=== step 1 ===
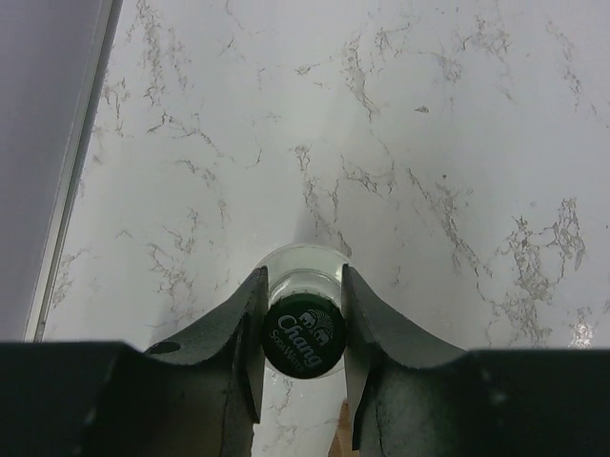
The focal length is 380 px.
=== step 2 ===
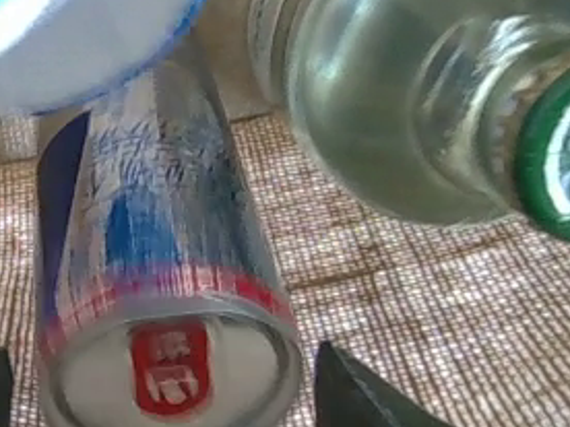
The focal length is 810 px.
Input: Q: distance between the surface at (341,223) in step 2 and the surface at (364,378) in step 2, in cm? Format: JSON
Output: {"result_cm": 11.0}
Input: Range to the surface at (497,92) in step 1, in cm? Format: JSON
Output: {"result_cm": 32.5}
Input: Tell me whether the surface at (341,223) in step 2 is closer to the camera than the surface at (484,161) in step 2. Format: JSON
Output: {"result": false}
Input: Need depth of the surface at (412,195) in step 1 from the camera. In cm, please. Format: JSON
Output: {"result_cm": 32.7}
